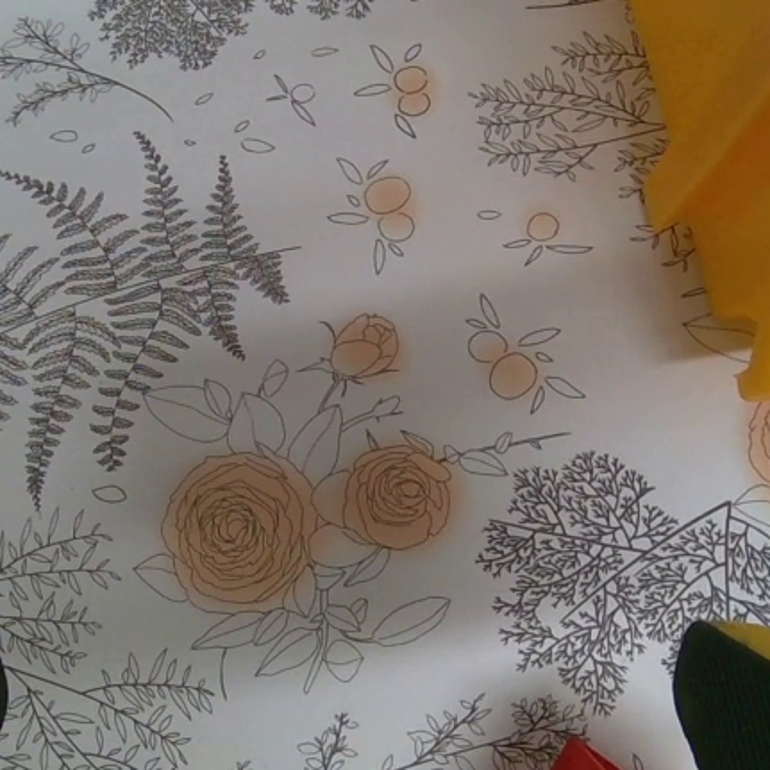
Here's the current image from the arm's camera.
Q: How much must you move, and which ways, to put your fingers on the orange bin at (769, 61)? Roughly is fine.
A: 75 millimeters to the right, 73 millimeters up, 64 millimeters forward
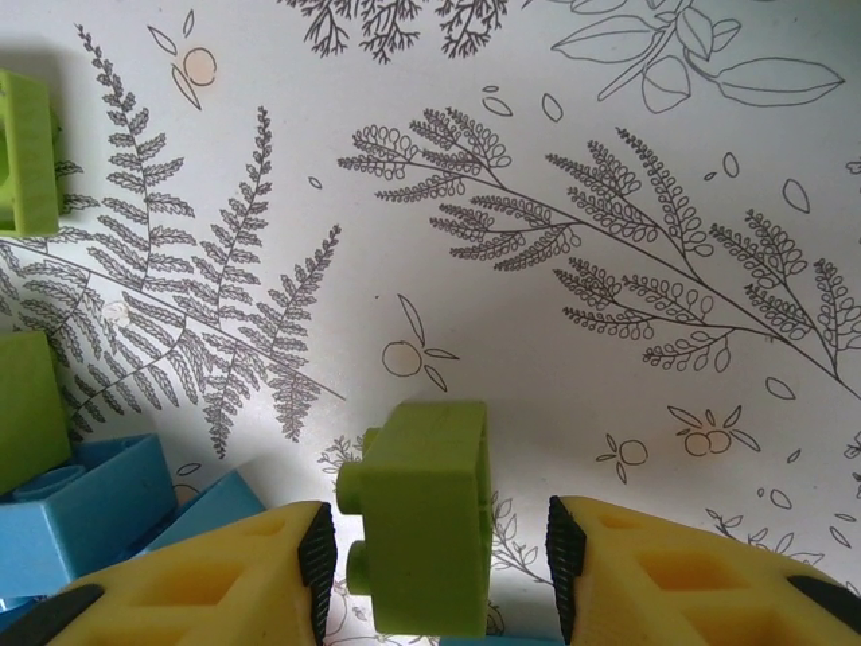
Q: How much must you move, and which ways, to put your fingers on the blue brick at (67, 524)? Roughly is fine.
A: 71 millimeters to the left, 5 millimeters down, 4 millimeters forward
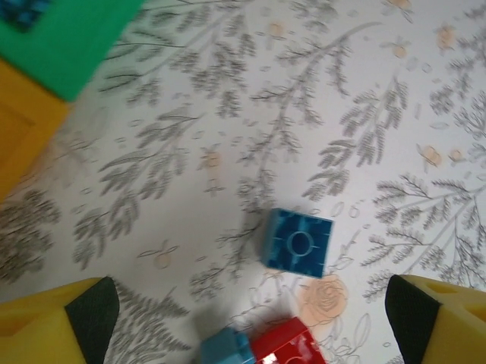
Q: How much must you move, and which ways, to put your fingers on the lime green lego at (59, 52)? Roughly is fine.
A: 87 millimeters to the left, 67 millimeters up, 76 millimeters forward
